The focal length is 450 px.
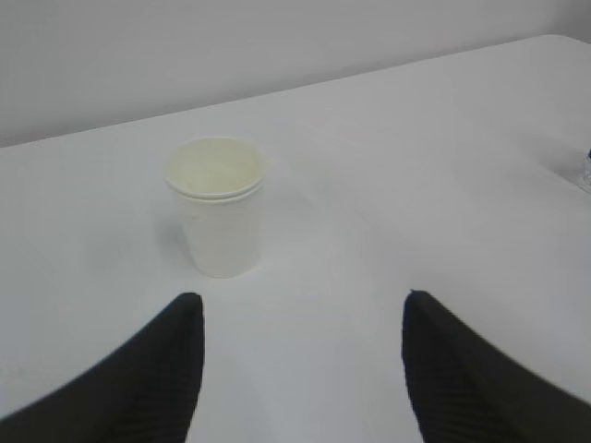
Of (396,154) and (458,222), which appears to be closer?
(458,222)

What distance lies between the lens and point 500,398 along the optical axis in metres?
0.07

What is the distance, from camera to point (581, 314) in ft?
1.00

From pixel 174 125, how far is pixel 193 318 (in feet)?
1.41

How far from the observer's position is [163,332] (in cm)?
9.5

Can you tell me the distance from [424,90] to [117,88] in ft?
1.21

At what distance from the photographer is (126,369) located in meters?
0.08

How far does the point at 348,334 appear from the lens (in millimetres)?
293

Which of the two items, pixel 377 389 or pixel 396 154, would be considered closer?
pixel 377 389

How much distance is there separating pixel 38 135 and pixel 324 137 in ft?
1.03

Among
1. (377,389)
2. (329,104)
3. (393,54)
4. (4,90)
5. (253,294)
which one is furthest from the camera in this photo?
(393,54)

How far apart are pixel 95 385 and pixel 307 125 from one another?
453mm

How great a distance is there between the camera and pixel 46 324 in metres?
0.30

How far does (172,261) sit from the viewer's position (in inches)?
13.58

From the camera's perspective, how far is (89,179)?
0.43 meters

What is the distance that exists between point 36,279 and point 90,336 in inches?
2.92

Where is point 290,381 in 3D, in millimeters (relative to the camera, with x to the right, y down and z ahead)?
(-3, 103, 268)

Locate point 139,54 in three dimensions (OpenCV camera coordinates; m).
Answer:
(-0.169, -0.164, 0.495)

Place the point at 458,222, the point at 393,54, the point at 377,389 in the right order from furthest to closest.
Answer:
1. the point at 393,54
2. the point at 458,222
3. the point at 377,389

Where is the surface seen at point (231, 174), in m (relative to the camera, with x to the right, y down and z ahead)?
(-0.046, -0.023, 0.325)

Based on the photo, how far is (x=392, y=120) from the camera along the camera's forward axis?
0.52 meters

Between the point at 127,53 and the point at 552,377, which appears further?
the point at 127,53

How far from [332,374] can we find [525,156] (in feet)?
1.05
